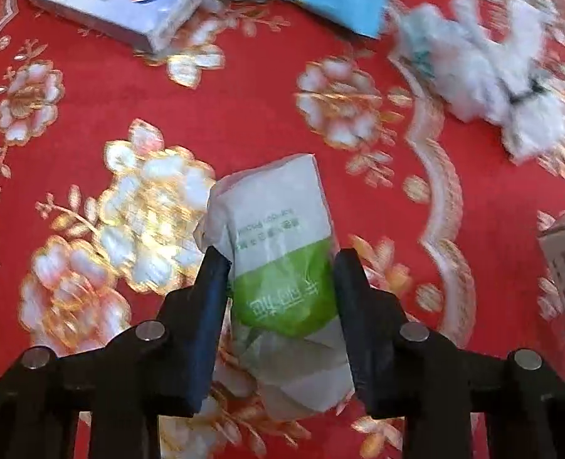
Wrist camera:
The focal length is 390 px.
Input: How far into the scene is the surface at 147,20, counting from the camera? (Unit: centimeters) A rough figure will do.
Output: 17
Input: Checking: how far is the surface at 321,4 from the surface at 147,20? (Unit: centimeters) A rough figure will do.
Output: 10
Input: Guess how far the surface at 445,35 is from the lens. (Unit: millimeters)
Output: 161
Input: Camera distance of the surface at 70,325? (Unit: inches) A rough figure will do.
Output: 6
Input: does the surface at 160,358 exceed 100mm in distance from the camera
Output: no
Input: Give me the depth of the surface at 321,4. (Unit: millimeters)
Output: 189
